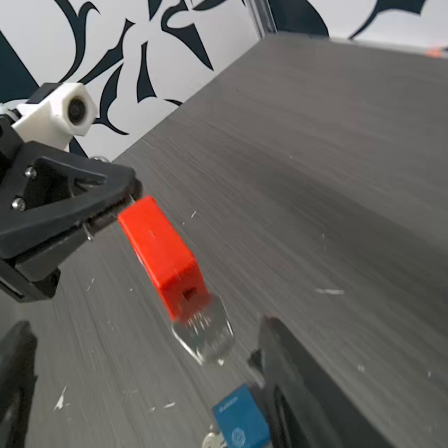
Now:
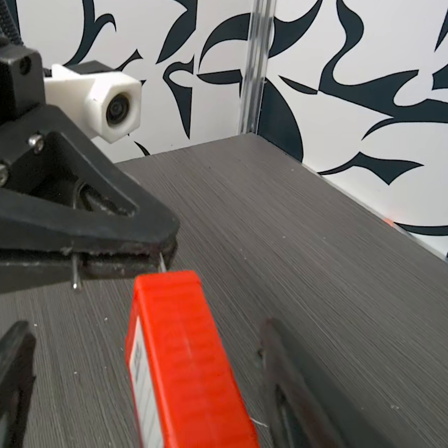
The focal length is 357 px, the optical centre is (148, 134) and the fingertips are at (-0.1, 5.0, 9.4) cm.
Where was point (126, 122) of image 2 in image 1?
[87, 115]
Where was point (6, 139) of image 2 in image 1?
[13, 181]
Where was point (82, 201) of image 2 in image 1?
[78, 188]
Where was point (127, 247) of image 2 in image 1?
[108, 202]
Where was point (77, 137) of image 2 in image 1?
[53, 153]
